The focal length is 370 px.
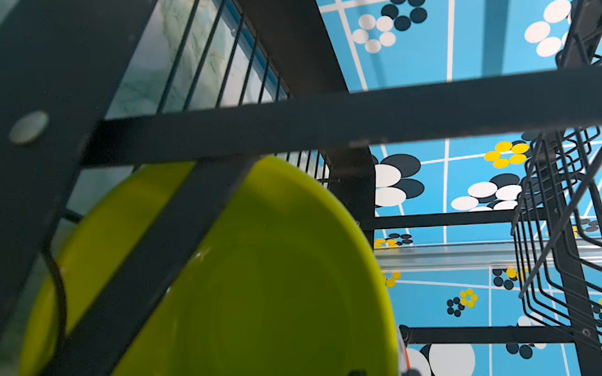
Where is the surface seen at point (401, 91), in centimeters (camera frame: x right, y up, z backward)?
(2.0, 1.7, -6.9)

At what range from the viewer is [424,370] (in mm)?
594

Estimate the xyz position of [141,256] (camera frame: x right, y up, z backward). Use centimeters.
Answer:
(-2.8, -1.2, -7.5)

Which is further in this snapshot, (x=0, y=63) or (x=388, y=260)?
(x=388, y=260)

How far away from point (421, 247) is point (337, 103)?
63.9 centimetres

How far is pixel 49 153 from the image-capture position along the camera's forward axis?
0.087m

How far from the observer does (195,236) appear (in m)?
0.074

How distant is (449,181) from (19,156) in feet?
1.544

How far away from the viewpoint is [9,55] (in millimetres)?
110

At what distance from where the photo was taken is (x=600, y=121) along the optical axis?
0.053 metres

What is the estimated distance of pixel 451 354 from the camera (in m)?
0.586

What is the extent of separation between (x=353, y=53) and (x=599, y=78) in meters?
0.301

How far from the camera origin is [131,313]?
0.071 meters

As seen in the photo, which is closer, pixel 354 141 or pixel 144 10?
pixel 354 141

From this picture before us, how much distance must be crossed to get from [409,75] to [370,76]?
38 mm

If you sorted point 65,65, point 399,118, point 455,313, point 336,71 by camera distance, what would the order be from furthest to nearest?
1. point 455,313
2. point 336,71
3. point 65,65
4. point 399,118

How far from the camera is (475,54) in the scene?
1.029 ft

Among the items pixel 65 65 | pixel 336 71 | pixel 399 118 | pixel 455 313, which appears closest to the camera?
pixel 399 118

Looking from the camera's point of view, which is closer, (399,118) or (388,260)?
(399,118)

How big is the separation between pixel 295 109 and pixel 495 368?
63.6 cm

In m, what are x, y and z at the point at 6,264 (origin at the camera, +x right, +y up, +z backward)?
(-0.050, -0.012, -0.077)

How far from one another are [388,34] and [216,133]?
27.8 centimetres

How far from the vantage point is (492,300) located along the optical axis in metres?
0.593
